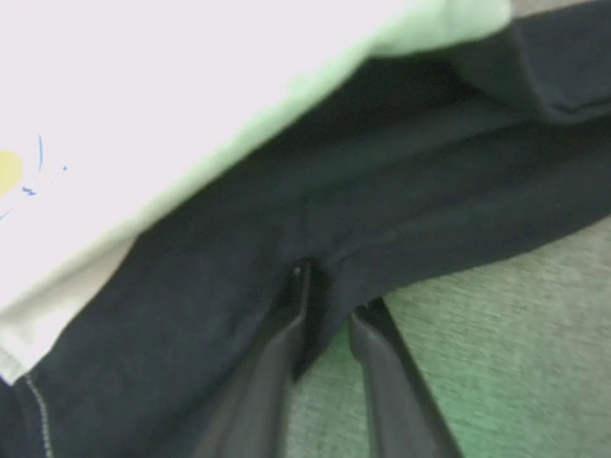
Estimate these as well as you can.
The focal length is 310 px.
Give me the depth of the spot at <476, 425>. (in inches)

3.4 in

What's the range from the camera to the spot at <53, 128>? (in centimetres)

9.8 cm

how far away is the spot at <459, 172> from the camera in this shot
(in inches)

3.4 in

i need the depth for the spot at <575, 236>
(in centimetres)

8.5 cm

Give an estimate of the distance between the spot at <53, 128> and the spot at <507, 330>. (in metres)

0.149 m

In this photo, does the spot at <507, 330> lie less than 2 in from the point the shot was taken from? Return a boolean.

False

